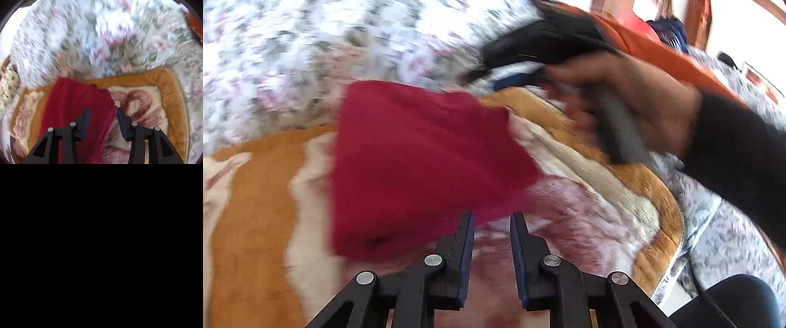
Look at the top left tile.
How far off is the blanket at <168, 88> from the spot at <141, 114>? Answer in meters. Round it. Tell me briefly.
It's about 0.10 m.

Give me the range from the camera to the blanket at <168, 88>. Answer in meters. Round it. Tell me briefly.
I'd estimate 0.14 m.

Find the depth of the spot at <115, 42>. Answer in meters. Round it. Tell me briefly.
It's 0.20 m away.

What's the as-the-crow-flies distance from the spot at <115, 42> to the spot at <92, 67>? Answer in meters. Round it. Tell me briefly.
Best guess: 0.12 m.

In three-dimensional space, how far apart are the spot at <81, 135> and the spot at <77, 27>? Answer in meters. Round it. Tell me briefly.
Looks like 0.30 m.

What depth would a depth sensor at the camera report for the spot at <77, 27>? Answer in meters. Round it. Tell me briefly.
Approximately 0.20 m.

